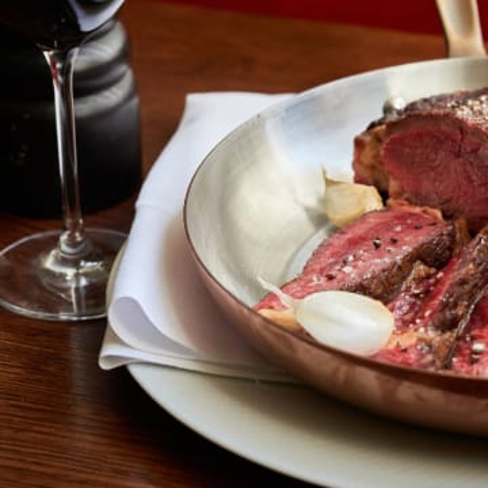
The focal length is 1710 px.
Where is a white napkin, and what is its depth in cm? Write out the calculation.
Pixel: (167, 260)
Opposite edges: (167, 363), (197, 95)
Size in pixels = √((197 − 167)² + (363 − 95)²) = 270 px
Physical size ≈ 10.9 cm
Depth = focal length × physical size / size in pixels = 1710 × 10.9 / 270 = 69.0 cm
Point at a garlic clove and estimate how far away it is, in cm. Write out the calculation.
Pixel: (335, 319)
Opposite edges: (259, 283), (392, 331)
Size in pixels = √((392 − 259)² + (331 − 283)²) = 141 px
Physical size ≈ 5.3 cm
Depth = focal length × physical size / size in pixels = 1710 × 5.3 / 141 = 64.3 cm
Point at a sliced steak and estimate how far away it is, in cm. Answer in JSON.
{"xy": [487, 153], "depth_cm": 75.3}
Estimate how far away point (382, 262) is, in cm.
71.7
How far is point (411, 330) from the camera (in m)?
0.67
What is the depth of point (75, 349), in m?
0.69
